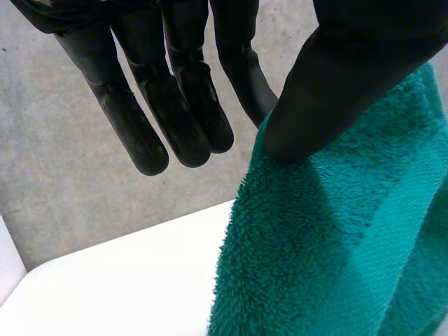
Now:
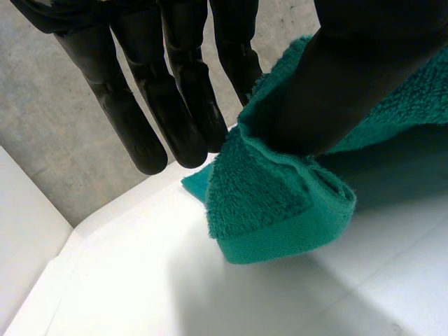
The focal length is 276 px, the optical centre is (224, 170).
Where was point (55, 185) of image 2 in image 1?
[24, 227]
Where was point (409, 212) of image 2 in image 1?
out of view
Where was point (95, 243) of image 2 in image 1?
[42, 307]
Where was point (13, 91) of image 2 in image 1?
[17, 138]
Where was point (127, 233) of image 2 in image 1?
[74, 308]
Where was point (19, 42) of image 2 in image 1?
[37, 101]
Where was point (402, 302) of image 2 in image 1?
out of view
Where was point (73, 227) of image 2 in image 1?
[27, 271]
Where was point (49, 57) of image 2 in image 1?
[59, 118]
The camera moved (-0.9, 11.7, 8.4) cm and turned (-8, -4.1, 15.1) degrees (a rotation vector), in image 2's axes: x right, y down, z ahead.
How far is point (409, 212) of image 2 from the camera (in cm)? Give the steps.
Same point in image 1: out of view, so can't triangulate
Estimated depth ≈ 16.8 cm
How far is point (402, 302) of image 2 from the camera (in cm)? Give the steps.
Same point in image 1: out of view, so can't triangulate
Estimated depth ≈ 12.5 cm
